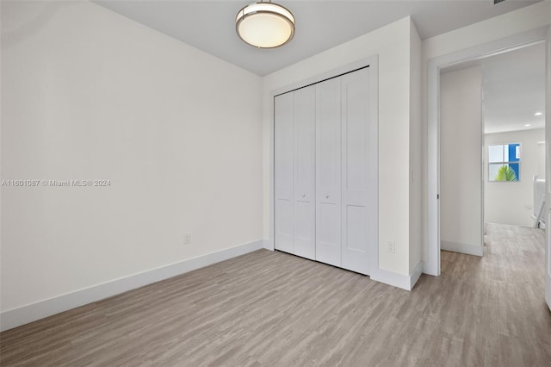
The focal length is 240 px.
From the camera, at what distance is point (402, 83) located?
249 cm

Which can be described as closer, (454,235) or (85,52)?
(85,52)

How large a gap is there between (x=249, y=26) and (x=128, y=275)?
2.64 m

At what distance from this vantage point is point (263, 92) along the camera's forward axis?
398cm

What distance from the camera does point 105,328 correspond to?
1.87 meters

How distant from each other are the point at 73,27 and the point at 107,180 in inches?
55.2

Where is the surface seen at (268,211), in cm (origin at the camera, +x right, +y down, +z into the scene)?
(-12, 46, 391)

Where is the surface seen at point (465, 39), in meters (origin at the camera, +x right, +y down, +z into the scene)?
(2.05, -1.56, 2.60)

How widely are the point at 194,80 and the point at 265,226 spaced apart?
2.37 meters

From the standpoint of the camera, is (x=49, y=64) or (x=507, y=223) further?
(x=507, y=223)

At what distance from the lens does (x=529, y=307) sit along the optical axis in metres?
2.11

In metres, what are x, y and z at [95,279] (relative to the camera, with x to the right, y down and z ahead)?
(-1.72, 0.91, 2.29)

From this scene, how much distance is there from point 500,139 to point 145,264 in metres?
10.9

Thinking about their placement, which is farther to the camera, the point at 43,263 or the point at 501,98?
the point at 501,98

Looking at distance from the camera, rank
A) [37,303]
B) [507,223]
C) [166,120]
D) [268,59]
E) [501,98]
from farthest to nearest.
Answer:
1. [507,223]
2. [501,98]
3. [268,59]
4. [166,120]
5. [37,303]

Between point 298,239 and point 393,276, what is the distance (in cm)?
135

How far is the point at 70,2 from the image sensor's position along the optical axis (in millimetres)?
2137

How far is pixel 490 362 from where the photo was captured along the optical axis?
1499 mm

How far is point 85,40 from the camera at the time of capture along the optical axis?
2.23 metres

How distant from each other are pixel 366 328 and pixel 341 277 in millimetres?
933

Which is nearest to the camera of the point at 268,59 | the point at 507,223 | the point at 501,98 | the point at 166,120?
the point at 166,120

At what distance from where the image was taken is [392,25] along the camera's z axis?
2545mm

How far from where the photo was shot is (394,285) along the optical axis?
2535mm
